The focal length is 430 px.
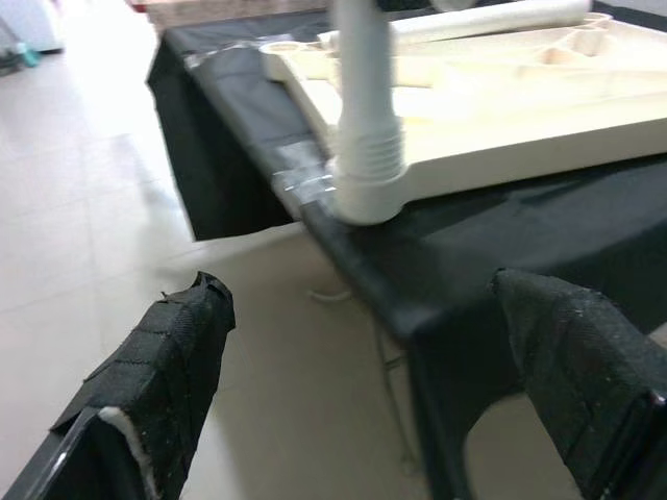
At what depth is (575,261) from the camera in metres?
0.282

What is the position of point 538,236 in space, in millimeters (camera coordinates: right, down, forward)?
(138, -7, 297)

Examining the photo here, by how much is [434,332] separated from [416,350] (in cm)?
1.5

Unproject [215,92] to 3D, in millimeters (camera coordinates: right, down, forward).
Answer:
(-162, -203, 557)

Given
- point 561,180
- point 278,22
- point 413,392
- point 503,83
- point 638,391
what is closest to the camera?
point 638,391

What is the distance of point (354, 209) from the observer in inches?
12.05

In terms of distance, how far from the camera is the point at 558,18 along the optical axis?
574 millimetres

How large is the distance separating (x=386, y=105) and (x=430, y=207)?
0.312 ft

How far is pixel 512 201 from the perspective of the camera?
329 millimetres

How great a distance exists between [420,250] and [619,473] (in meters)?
0.233

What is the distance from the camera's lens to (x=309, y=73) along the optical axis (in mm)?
521

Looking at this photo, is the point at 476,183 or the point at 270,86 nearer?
the point at 476,183

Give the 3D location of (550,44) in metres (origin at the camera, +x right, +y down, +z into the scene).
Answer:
(0.278, -0.268, 0.562)

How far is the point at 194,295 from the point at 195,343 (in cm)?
1.2

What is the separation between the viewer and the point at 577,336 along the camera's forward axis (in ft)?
0.241

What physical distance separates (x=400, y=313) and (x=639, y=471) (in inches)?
7.63

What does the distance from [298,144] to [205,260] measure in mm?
944

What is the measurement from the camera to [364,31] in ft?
0.784

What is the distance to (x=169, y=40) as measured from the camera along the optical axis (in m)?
0.774

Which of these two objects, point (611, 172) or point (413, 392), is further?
point (611, 172)

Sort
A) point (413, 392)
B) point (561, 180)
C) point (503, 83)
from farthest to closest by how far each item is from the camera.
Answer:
point (503, 83) → point (561, 180) → point (413, 392)

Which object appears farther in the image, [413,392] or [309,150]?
[309,150]

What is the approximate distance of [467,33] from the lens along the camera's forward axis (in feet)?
1.786
